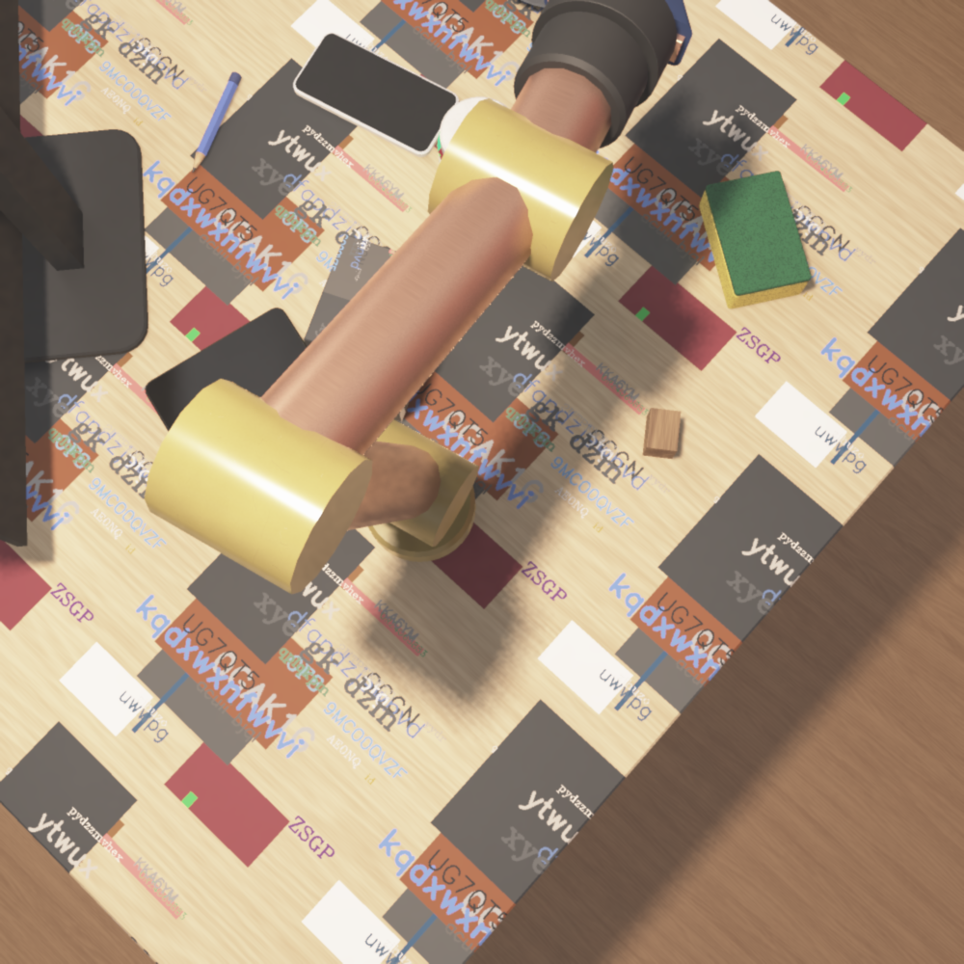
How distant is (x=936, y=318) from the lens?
3.570 feet

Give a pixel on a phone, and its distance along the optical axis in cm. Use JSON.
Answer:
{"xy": [375, 93], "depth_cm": 113.2}

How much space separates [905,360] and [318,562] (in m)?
0.694

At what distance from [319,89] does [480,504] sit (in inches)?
16.77

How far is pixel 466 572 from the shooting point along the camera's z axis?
1.044 m

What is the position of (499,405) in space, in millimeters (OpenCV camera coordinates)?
(16, -69, 1075)

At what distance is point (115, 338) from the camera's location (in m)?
1.082

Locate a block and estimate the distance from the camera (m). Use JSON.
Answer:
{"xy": [661, 433], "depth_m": 1.037}

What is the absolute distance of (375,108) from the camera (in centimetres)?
112.9

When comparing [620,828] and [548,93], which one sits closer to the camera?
[548,93]

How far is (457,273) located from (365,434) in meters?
0.101

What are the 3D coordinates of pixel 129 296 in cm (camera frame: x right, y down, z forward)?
(-31.9, -16.8, 109.0)

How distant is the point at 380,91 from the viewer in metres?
1.133

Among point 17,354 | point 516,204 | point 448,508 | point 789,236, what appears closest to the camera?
point 516,204

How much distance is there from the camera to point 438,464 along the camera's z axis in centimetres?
92.0

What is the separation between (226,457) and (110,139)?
700 millimetres

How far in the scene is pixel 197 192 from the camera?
3.681ft

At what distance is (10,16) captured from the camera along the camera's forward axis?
1.042 metres
